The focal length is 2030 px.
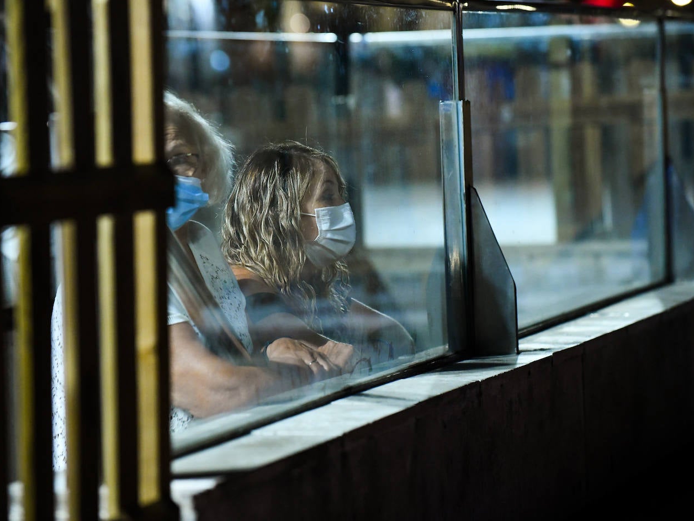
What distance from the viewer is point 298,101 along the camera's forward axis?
6.39 metres

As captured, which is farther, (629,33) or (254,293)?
(629,33)

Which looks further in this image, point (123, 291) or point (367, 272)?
point (367, 272)

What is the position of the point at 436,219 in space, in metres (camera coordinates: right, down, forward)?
(0.32, -0.15, 7.23)

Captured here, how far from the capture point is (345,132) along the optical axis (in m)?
6.57

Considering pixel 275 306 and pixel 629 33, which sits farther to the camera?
pixel 629 33

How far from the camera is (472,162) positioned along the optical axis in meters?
7.29

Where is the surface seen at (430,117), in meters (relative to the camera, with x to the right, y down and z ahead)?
(0.29, -0.50, 7.09)

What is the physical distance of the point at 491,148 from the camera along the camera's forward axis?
851cm

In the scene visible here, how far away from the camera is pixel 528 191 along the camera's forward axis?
1057cm

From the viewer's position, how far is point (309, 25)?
623 centimetres

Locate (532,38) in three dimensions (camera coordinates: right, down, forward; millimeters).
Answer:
(873, -1045, 9567)

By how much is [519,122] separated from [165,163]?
569 cm

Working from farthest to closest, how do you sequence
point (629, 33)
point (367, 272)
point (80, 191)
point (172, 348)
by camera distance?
point (629, 33) > point (367, 272) > point (172, 348) > point (80, 191)

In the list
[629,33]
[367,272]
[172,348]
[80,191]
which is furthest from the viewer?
[629,33]

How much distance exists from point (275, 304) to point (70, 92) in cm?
225

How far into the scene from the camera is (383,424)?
5458mm

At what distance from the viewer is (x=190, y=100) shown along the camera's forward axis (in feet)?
18.0

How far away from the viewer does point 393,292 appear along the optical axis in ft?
23.1

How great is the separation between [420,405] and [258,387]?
473 millimetres

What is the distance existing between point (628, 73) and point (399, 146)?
401 cm

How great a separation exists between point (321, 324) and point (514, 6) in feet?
7.49

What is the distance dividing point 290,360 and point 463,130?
155cm
